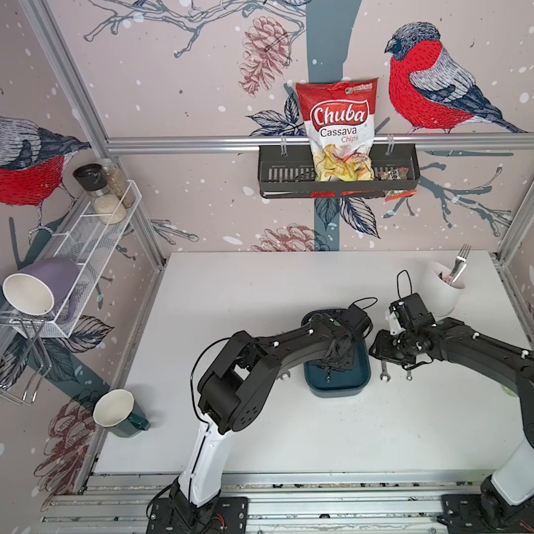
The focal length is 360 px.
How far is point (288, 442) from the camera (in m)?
0.859
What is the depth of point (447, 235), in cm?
123.6
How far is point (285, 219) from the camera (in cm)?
119.3
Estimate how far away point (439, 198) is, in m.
1.142
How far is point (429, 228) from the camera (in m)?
1.216
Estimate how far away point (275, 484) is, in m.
0.815
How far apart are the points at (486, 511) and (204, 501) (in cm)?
52.5
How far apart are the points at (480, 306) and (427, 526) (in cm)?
63.0
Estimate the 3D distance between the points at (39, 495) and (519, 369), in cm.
94.3
